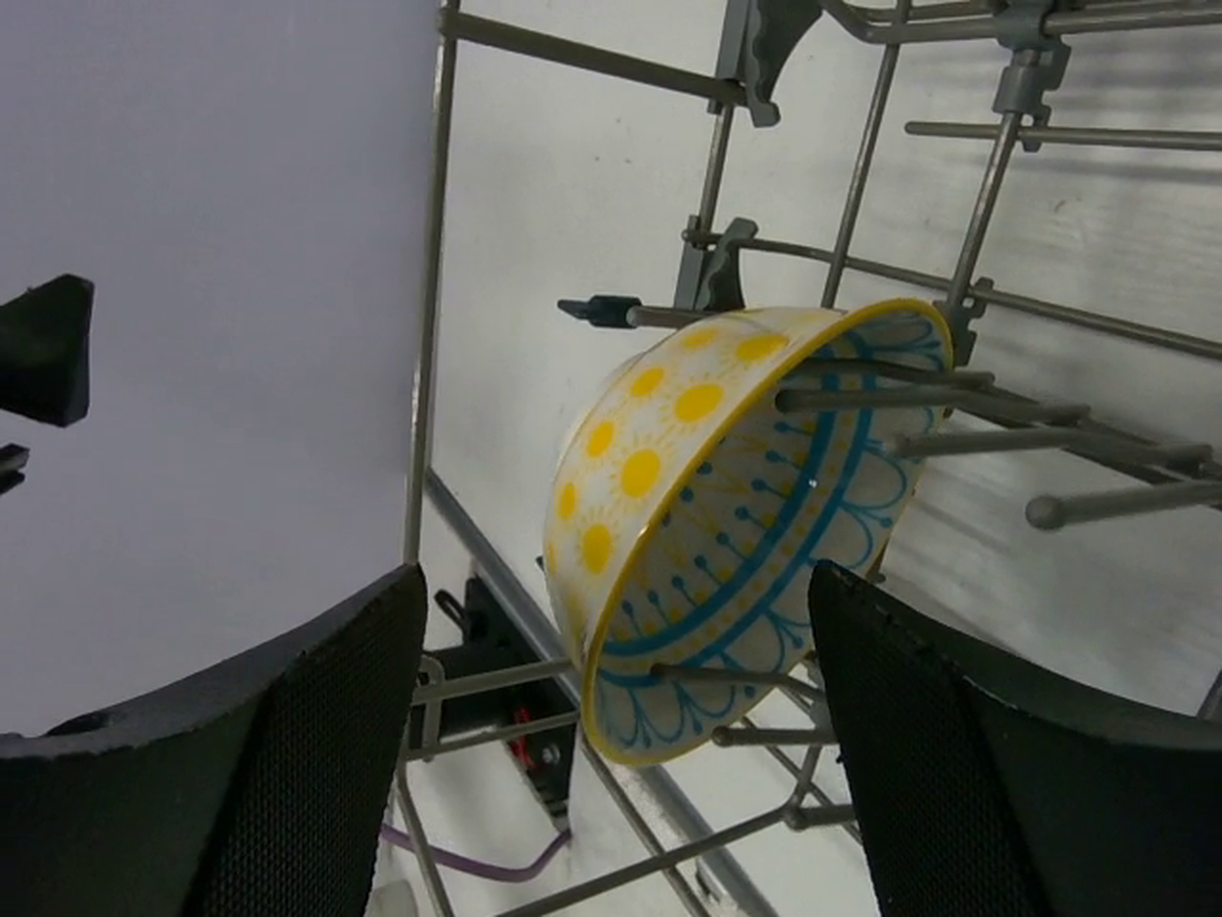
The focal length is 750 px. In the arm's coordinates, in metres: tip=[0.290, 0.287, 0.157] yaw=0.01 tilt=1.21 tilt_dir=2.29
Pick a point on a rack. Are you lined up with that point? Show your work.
Rack: pixel (701, 295)
Spot straight below the gripper: (619, 560)
Error right in the picture ~ -0.051 m (as if seen from straight overhead; perspective puts the point's pixel right of the landing spot)
Error up in the picture ~ 0.063 m
Picture right, in the arm's axes = (cos(yaw), sin(yaw)) = (cos(0.01), sin(0.01)) = (1.000, 0.010)
Picture up, in the arm's axes = (-sin(yaw), cos(yaw)) = (-0.010, 1.000)
Move = error right * picture right + error up * picture up = -0.051 * (1.000, 0.010) + 0.063 * (-0.010, 1.000) = (-0.052, 0.062) m
Target = tip + move = (0.290, 0.287) + (-0.052, 0.062) = (0.238, 0.349) m
Length of the move = sqrt((-0.052)**2 + 0.062**2) = 0.081 m
Lined up (within 0.02 m)? 0.081 >= 0.02, so no
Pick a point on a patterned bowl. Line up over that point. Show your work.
Patterned bowl: pixel (701, 497)
Spot straight below the gripper: (619, 560)
Error right in the picture ~ -0.043 m (as if seen from straight overhead; perspective puts the point's pixel right of the landing spot)
Error up in the picture ~ 0.004 m
Picture right, in the arm's axes = (cos(yaw), sin(yaw)) = (cos(0.01), sin(0.01)) = (1.000, 0.010)
Picture up, in the arm's axes = (-sin(yaw), cos(yaw)) = (-0.010, 1.000)
Move = error right * picture right + error up * picture up = -0.043 * (1.000, 0.010) + 0.004 * (-0.010, 1.000) = (-0.043, 0.004) m
Target = tip + move = (0.290, 0.287) + (-0.043, 0.004) = (0.247, 0.291) m
Length of the move = sqrt((-0.043)**2 + 0.004**2) = 0.043 m
Lined up already (within 0.02 m)? 0.043 >= 0.02, so no
